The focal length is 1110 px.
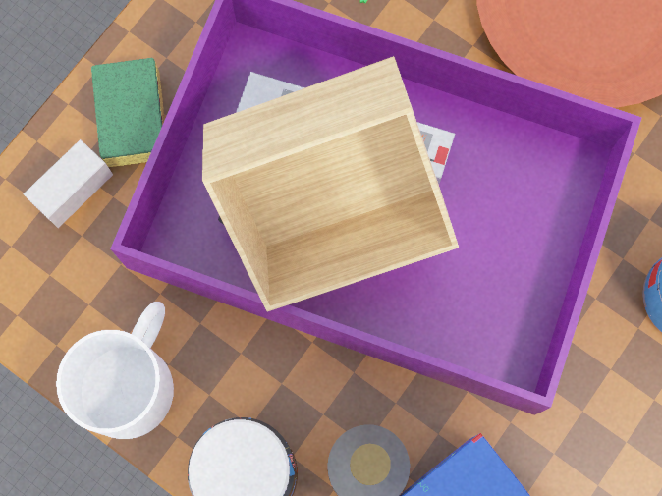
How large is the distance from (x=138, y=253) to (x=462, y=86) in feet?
1.066

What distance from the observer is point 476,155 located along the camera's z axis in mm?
1008

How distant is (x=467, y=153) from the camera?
1.009 metres

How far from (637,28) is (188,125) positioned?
42.8cm

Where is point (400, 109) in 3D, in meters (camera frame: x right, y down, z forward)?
(0.050, -0.100, 0.797)

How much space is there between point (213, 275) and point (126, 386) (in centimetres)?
12.2

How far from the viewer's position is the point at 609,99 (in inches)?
39.38

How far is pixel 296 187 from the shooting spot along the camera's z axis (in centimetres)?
92.3

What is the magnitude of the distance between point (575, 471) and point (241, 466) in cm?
29.5

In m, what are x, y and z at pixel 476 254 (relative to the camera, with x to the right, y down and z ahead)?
(0.130, 0.006, 0.987)

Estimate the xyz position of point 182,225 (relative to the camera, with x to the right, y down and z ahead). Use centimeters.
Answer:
(-13.3, -2.0, 99.4)

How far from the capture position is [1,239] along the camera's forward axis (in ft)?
3.264

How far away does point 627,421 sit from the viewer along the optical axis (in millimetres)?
955

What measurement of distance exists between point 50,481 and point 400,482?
2.722 ft

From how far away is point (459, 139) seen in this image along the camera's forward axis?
3.319 feet

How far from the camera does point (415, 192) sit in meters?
0.936

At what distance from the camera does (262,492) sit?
84.1 centimetres
